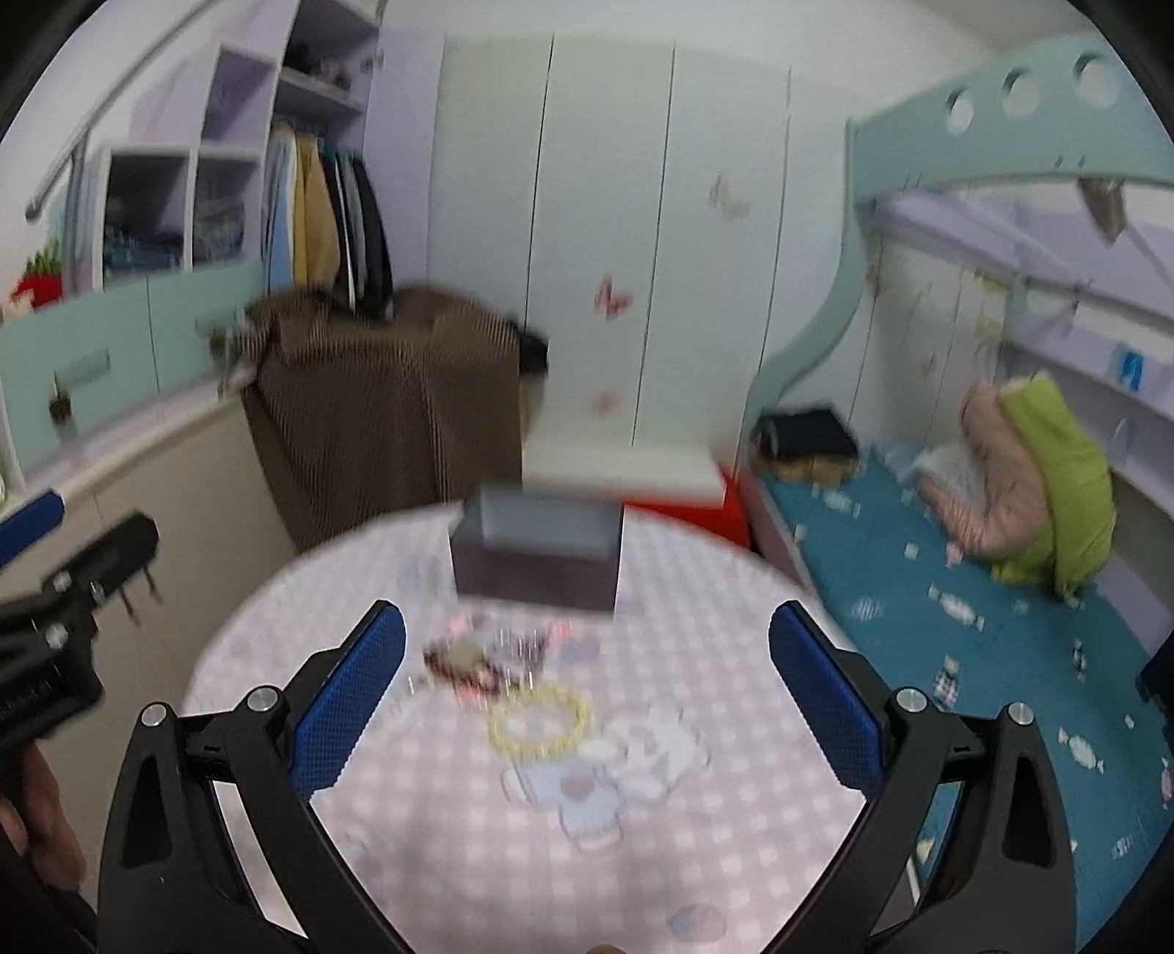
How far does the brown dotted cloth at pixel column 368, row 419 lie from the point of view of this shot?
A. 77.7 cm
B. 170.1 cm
A. 77.7 cm
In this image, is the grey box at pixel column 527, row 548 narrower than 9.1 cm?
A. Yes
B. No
B. No
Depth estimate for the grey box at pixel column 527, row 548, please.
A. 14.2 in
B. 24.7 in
A. 14.2 in
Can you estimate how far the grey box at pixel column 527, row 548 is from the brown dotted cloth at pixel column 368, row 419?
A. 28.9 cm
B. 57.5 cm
B. 57.5 cm
